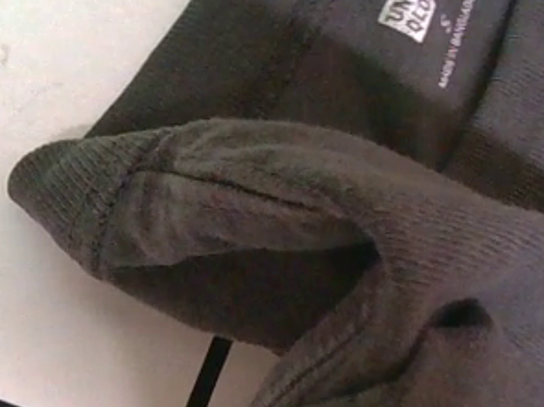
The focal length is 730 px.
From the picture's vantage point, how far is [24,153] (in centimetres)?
13.7

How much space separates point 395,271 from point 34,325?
71 mm

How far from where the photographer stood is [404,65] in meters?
0.157

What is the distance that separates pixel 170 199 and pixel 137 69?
4.2cm

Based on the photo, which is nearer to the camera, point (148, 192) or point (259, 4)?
point (148, 192)

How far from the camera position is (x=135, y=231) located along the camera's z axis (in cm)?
11.7

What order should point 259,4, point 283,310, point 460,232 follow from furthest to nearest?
point 259,4 → point 283,310 → point 460,232

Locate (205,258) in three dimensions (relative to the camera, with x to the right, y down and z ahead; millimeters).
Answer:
(-11, 10, 126)

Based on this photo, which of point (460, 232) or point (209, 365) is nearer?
point (460, 232)

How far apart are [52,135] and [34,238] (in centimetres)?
1.9

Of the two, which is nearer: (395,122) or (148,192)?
(148,192)

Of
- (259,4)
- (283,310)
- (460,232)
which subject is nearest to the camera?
(460,232)

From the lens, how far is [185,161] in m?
0.114

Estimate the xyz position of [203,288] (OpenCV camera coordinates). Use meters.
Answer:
(-0.012, 0.015, 0.130)

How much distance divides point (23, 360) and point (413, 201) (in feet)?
0.253

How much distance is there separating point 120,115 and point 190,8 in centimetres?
2.6

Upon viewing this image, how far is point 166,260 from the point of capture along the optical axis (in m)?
0.122

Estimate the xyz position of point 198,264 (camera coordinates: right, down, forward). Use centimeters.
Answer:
(-1.3, 1.1, 12.8)

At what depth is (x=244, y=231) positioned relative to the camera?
0.110m

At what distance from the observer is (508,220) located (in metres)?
0.103

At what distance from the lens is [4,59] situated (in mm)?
139

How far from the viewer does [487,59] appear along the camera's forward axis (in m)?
0.164
